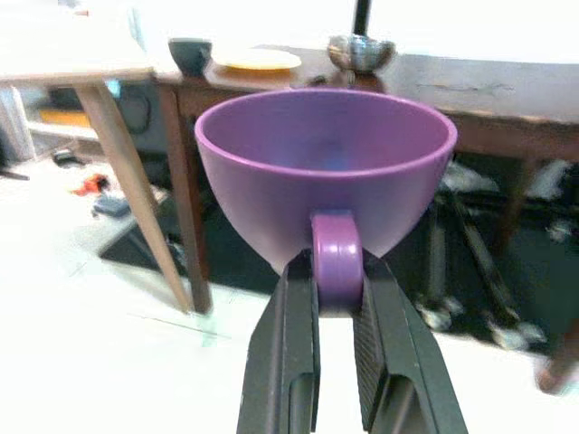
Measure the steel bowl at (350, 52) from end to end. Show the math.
True span: about 13.7 cm
Edges: (327, 48), (389, 59)
Span in the image = sqrt((389 - 327)^2 + (59 - 48)^2) = 63 px
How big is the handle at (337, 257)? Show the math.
True span: about 2.7 cm
Edges: (335, 212), (340, 312)
Span in the image = sqrt((340 - 335)^2 + (312 - 212)^2) = 100 px
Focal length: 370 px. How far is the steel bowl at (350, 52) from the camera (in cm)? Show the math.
Distance from the camera = focal length * true span / span in the image = 370 * 13.7 / 63 = 80.5 cm
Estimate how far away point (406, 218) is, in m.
0.121
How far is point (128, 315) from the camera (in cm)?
101.7
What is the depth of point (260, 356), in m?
0.070
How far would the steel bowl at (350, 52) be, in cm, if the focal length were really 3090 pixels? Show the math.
Distance from the camera = focal length * true span / span in the image = 3090 * 13.7 / 63 = 672.0 cm
